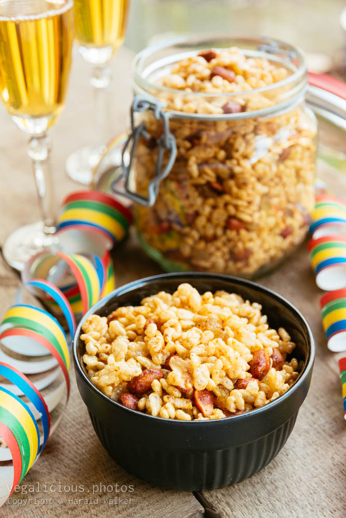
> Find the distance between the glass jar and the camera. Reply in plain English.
It's roughly 55.0 cm from the lens.
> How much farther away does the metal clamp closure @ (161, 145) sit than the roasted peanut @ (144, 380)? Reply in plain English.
Roughly 9.7 cm.
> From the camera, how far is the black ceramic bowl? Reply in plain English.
Somewhere near 43.2 cm.
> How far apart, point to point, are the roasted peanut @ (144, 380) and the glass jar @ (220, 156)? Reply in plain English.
Best guess: 15.5 cm.
